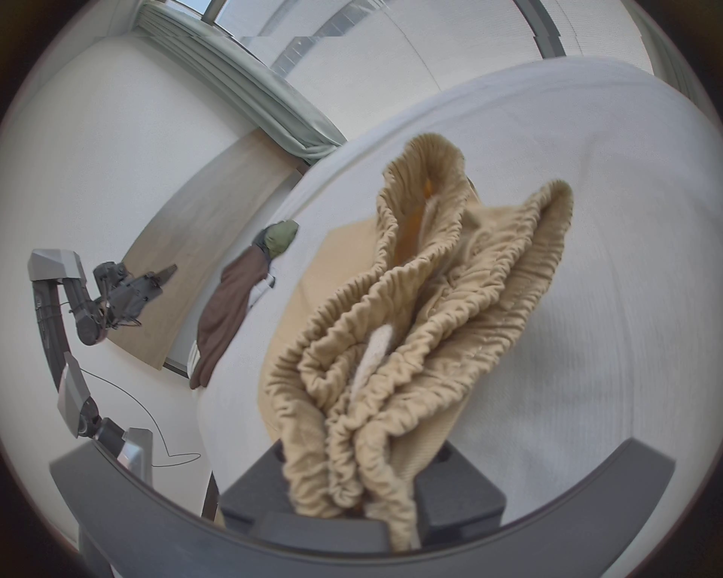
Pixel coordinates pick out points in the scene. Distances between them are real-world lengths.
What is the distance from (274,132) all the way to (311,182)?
23.59 inches

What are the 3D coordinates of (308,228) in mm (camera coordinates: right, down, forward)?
(-120, -142, 430)

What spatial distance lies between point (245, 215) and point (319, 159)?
612 millimetres

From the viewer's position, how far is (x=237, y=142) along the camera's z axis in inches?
34.34

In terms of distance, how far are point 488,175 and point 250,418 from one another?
395 millimetres

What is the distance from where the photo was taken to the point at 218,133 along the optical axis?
31.87 inches

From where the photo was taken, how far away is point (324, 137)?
3.341 ft

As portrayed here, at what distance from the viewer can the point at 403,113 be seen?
0.663m

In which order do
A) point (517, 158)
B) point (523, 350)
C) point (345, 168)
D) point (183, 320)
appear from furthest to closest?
point (183, 320) → point (345, 168) → point (517, 158) → point (523, 350)

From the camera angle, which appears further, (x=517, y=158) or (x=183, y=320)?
(x=183, y=320)

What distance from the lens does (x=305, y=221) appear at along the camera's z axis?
478mm

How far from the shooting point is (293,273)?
0.348 metres

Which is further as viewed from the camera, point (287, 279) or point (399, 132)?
point (399, 132)

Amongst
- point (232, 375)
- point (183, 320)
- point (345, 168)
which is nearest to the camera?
point (232, 375)

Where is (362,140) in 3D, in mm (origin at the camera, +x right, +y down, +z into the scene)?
(6, -676, 749)

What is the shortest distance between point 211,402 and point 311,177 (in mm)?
1032

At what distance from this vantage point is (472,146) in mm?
206

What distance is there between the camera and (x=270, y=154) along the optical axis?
1025 mm

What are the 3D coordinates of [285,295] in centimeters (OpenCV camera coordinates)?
(-12.7, 1.0, 31.7)

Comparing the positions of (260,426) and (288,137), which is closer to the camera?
(260,426)

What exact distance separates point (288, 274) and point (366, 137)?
2.495 ft

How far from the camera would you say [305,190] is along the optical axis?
0.776m

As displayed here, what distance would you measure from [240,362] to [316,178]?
80.8cm
